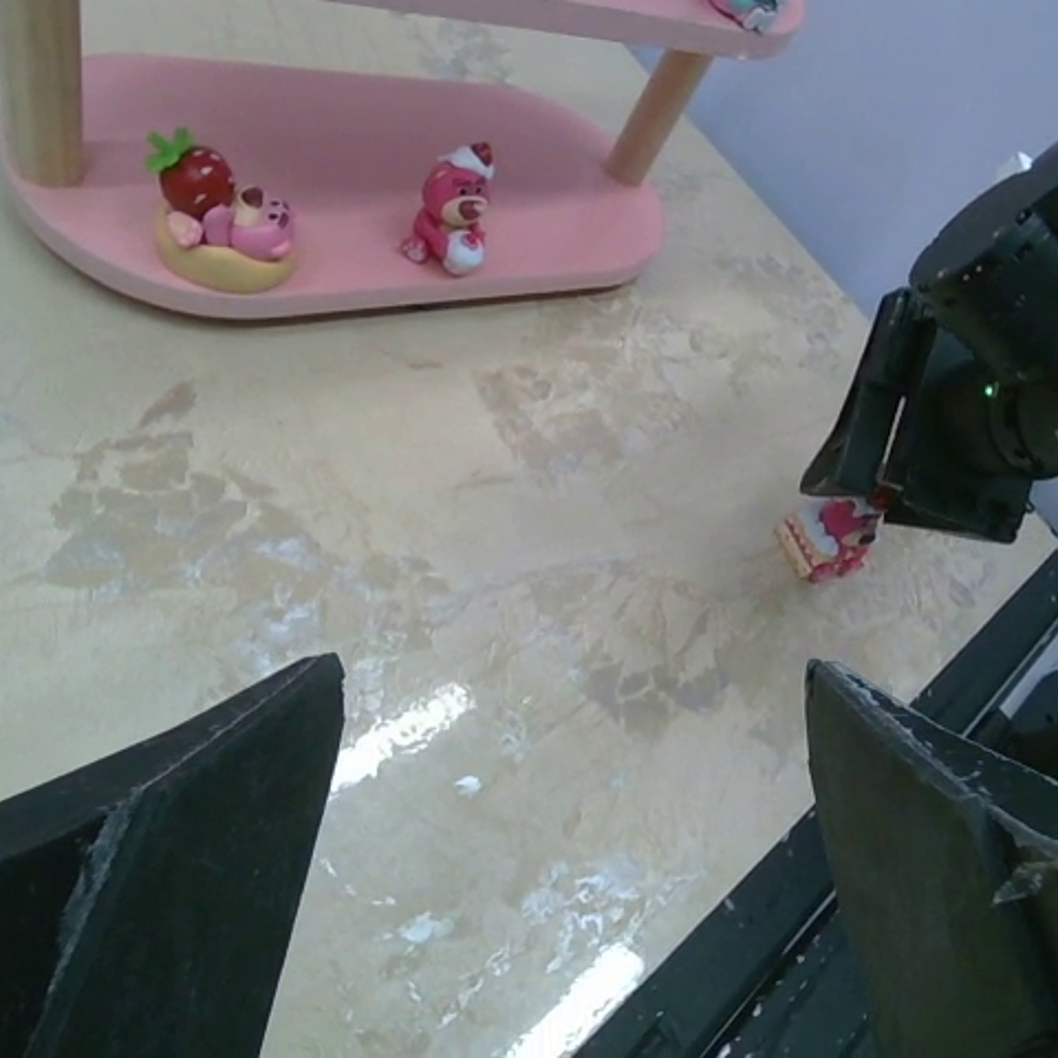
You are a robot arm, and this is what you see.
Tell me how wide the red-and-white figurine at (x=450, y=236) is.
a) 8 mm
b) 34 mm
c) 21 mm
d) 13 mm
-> b
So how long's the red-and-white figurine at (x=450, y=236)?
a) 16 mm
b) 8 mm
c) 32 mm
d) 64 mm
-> d
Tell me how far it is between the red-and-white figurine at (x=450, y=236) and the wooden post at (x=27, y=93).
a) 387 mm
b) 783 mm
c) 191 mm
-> c
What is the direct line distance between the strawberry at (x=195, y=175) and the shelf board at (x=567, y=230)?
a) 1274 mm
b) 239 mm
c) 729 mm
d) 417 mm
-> b
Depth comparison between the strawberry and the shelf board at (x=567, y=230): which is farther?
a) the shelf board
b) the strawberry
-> a
